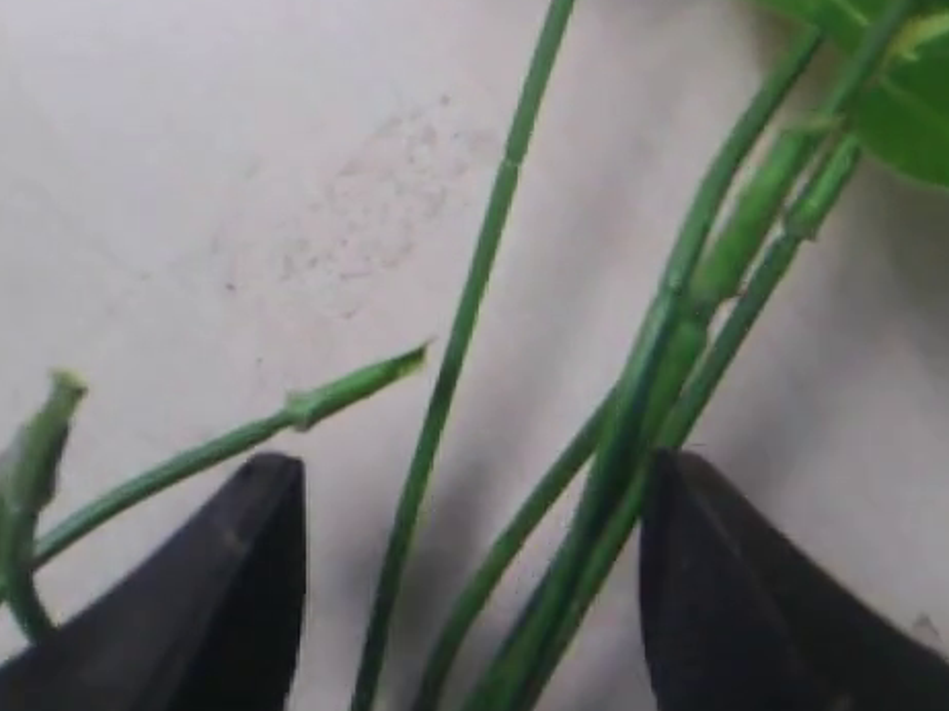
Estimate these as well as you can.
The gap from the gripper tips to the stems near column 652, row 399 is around three centimetres.
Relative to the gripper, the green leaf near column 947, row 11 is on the right.
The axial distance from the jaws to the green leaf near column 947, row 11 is one centimetre.
